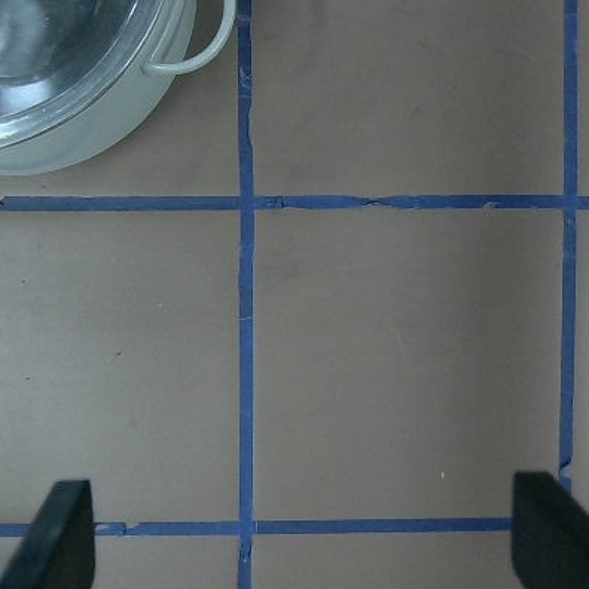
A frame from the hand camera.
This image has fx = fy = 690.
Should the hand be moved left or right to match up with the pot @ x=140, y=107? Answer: left
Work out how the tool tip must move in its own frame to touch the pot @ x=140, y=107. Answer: Left 80 mm; up 111 mm; forward 293 mm.
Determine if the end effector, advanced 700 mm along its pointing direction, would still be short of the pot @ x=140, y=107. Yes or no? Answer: No.
